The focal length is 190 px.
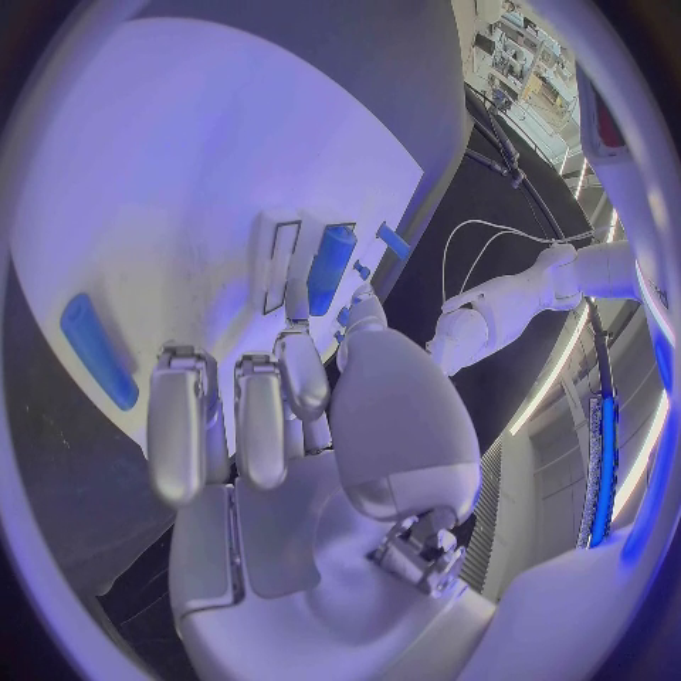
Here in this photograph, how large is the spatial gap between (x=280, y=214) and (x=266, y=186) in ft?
0.05

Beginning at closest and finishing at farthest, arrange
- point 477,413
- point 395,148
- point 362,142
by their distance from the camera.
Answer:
point 362,142
point 395,148
point 477,413

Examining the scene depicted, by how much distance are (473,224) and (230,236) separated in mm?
733

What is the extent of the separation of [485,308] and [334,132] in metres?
0.35

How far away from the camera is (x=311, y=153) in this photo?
89 millimetres

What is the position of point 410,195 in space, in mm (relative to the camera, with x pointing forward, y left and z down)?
(253, -120, -180)

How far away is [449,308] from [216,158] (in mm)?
384

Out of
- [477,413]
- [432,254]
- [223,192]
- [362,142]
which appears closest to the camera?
[223,192]

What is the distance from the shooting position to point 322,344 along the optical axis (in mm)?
336

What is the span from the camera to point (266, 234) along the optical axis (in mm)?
94

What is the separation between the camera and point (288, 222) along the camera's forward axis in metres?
0.10

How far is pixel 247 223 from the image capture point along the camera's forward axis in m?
0.09

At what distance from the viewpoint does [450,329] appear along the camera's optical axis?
11.87 inches

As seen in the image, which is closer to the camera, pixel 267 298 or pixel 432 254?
pixel 267 298

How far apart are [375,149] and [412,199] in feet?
0.63

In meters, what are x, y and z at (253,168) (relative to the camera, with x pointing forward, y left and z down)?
(0.070, 0.037, -0.063)

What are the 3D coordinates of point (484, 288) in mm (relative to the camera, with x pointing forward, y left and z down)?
(301, -294, -79)

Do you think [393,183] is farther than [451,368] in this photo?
No

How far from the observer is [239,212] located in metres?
0.08

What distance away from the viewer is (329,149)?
0.315 feet

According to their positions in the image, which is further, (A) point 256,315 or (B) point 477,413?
(B) point 477,413

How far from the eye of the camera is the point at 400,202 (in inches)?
9.37

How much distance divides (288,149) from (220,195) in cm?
3.9
